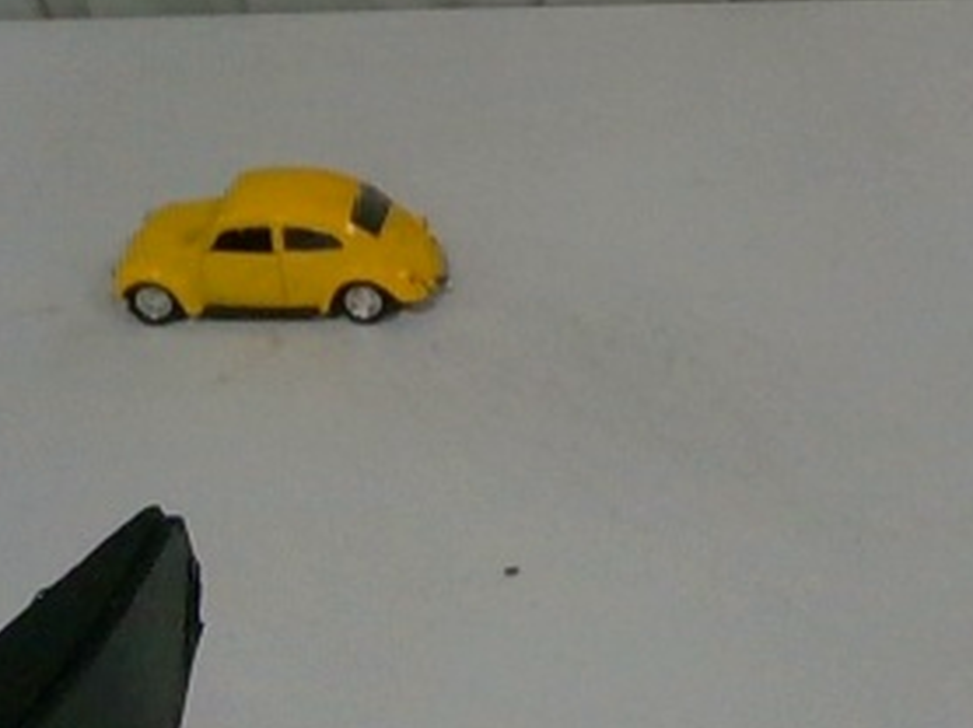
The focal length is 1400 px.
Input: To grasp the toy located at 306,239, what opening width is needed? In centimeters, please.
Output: 5.3
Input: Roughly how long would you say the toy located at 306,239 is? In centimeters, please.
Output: 11.3
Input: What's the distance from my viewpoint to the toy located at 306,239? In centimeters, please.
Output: 49.6
